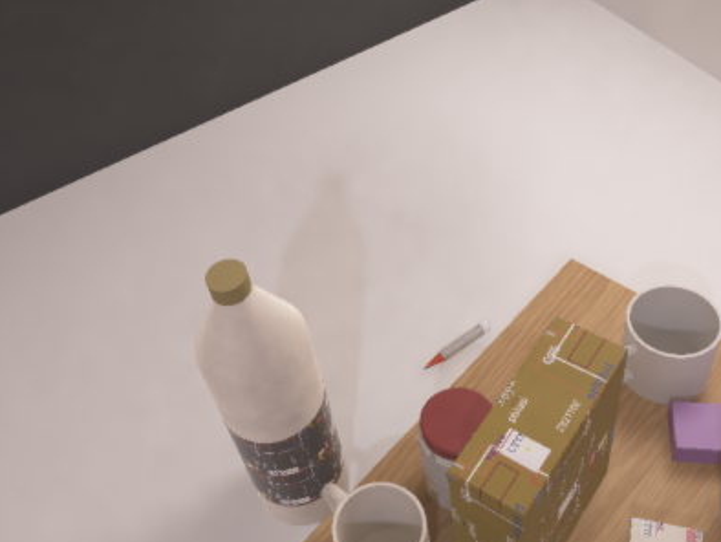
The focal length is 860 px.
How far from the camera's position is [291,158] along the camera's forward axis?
3.752 ft

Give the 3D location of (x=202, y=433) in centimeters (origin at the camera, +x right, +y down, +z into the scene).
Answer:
(-16.2, 16.6, 88.6)

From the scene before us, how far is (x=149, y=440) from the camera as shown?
889 mm

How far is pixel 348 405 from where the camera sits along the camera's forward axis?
88.5cm

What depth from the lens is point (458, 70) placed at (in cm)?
121.9

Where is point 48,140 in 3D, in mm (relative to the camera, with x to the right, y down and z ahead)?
(-406, -170, 1110)

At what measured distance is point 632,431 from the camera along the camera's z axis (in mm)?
827

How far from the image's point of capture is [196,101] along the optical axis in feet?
3.893

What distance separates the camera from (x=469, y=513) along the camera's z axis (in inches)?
25.08

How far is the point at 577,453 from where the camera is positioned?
647mm

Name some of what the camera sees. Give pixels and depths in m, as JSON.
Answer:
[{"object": "marker", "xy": [460, 345], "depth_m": 0.902}]

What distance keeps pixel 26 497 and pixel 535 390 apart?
53.3 cm
